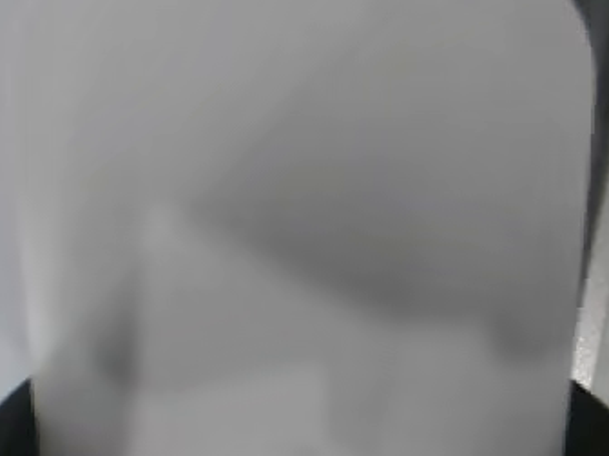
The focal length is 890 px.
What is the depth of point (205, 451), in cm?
10.3
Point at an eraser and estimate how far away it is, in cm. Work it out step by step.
Pixel: (301, 259)
Edge pixels: (33, 323), (573, 323)
Size in the image = 573 - 33 = 540 px
Physical size ≈ 6.0 cm
Distance = focal length · physical size / size in the image = 890 · 6.0 / 540 = 9.9 cm
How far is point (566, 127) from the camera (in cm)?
9.3
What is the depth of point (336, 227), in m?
0.10
